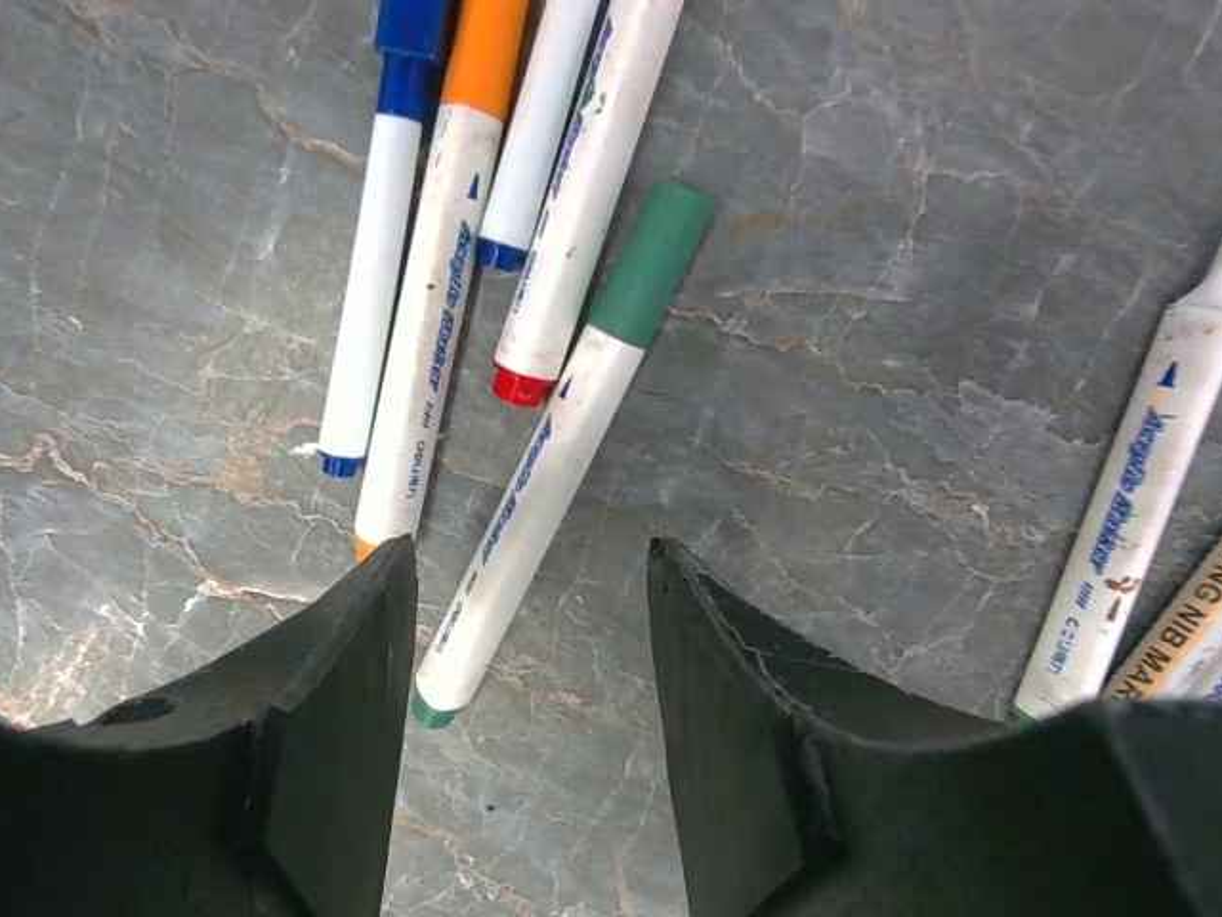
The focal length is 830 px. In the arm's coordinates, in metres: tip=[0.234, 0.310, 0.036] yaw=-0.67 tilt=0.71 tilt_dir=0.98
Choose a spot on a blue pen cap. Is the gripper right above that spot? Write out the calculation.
Blue pen cap: at (413, 42)
Spot straight below the gripper: (541, 520)
Gap right in the image ~ -0.023 m
Gap up in the image ~ 0.090 m
Image right, in the arm's axes = (cos(yaw), sin(yaw)) = (cos(-0.67), sin(-0.67)) = (0.784, -0.621)
Image up, in the arm's axes = (-sin(yaw), cos(yaw)) = (0.621, 0.784)
Move = gap right * image right + gap up * image up = -0.023 * (0.784, -0.621) + 0.090 * (0.621, 0.784) = (0.038, 0.085) m
New position = tip + move = (0.234, 0.310) + (0.038, 0.085) = (0.272, 0.395) m
Distance to move = sqrt(0.038**2 + 0.085**2) = 0.093 m
Lined up (within 0.02 m)? 0.093 >= 0.02, so no
